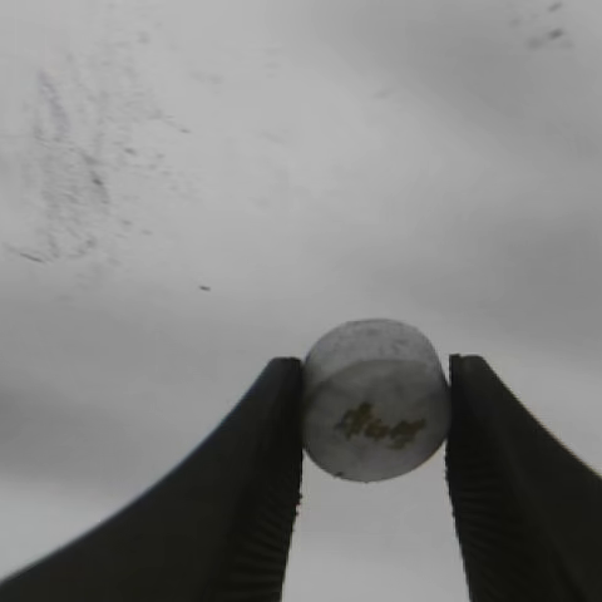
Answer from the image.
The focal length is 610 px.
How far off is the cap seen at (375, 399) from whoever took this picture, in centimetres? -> 10.8 centimetres
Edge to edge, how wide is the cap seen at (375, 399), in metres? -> 0.026 metres
